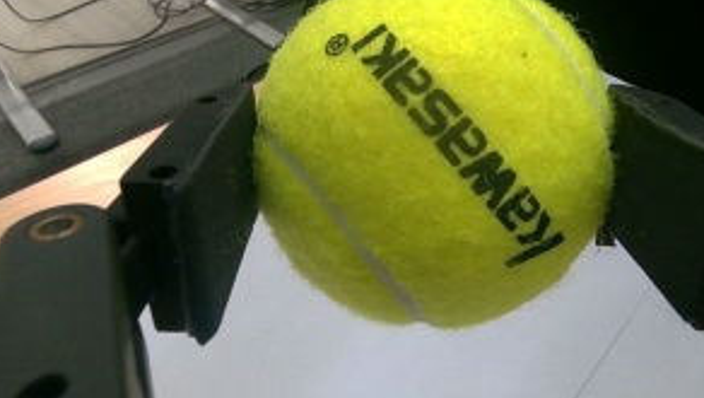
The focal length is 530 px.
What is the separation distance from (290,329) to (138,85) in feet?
5.117

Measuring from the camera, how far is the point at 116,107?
1598 mm

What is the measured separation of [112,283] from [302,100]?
45 millimetres

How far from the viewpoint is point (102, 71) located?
1.736 metres

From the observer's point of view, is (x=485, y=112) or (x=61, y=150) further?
(x=61, y=150)

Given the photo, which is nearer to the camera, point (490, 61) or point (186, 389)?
point (490, 61)

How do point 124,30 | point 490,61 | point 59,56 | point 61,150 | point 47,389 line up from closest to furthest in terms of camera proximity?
point 47,389
point 490,61
point 61,150
point 59,56
point 124,30

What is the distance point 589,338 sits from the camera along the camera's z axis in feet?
1.058

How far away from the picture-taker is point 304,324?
0.327m

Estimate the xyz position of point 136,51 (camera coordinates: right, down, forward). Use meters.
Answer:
(-0.734, -0.506, 1.823)

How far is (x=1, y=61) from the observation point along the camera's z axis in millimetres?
1749

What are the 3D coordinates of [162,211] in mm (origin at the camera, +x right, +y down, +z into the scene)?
(-27, 2, 78)

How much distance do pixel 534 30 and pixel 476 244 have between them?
0.039m

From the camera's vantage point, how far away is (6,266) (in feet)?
0.225

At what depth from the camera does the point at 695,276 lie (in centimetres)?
7.9

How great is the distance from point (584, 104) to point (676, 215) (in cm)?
2.4

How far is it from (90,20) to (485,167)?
2.225 meters

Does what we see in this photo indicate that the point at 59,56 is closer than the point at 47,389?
No

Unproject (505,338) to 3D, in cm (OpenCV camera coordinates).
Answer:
(9.5, 8.6, 32.2)

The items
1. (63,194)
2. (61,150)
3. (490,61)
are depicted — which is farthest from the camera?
(61,150)

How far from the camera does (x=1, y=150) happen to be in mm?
1449

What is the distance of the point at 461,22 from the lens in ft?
0.283

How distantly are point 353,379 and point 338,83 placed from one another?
24.6cm
